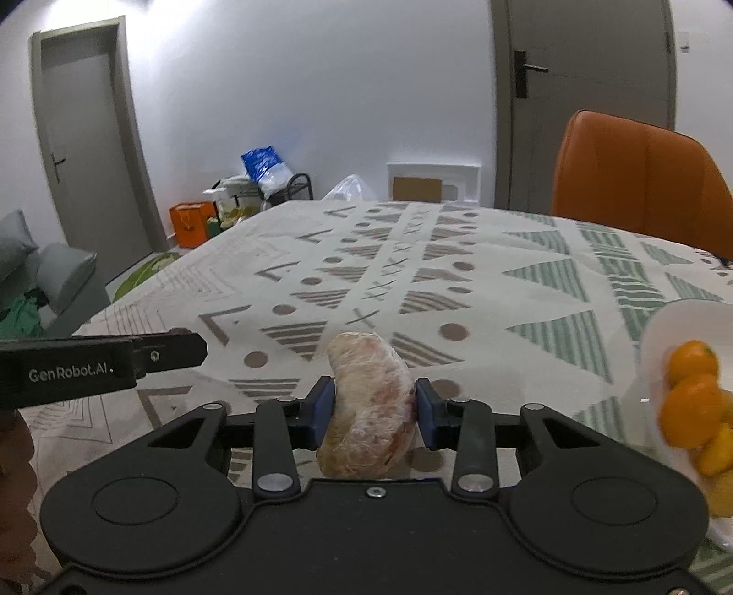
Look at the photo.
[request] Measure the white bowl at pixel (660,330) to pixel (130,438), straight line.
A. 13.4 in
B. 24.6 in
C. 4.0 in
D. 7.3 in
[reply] A.
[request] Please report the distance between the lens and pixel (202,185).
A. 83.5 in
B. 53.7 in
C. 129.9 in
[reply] A.
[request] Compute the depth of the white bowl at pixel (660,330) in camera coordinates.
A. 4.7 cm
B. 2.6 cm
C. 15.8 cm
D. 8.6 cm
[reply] C.
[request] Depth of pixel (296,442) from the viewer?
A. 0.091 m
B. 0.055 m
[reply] A.
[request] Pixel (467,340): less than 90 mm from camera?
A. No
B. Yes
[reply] A.
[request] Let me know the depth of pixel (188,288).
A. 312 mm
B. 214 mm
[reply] A.
